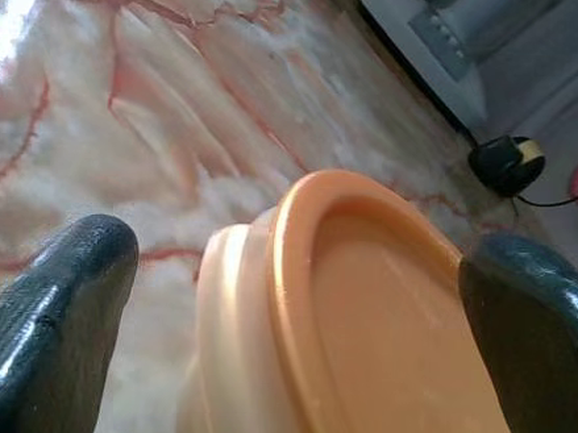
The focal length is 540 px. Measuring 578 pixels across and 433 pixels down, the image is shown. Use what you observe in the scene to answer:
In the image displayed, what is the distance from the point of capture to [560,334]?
2.87 inches

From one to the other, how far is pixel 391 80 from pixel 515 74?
418 millimetres

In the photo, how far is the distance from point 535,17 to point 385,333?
911mm

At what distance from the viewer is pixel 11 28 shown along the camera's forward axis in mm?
189

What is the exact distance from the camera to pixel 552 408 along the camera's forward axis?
76mm

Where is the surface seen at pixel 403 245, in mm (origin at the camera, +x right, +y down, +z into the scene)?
(40, 10, 190)

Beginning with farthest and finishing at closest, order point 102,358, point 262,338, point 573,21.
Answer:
point 573,21 > point 262,338 > point 102,358

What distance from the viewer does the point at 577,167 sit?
832mm

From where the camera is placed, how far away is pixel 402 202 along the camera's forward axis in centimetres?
19.0

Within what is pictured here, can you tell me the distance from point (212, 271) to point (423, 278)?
9.3 cm

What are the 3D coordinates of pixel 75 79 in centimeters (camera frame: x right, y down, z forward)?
(-8.1, -5.2, 20.0)

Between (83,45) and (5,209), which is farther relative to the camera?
(83,45)

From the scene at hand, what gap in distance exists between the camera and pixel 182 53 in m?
0.27

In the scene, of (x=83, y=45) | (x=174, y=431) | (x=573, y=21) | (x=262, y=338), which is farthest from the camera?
(x=573, y=21)

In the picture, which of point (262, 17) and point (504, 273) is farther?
point (262, 17)

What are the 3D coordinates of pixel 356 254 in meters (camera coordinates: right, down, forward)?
(0.020, 0.012, 0.165)

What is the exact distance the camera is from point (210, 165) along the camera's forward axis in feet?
0.76

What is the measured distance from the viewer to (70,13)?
0.721 feet

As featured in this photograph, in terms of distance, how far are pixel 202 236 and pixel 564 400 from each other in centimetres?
14.7

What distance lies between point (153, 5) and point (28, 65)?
4.32 inches

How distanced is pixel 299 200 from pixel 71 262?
0.229ft

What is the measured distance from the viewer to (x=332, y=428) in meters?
0.10

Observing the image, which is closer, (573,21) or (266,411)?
(266,411)
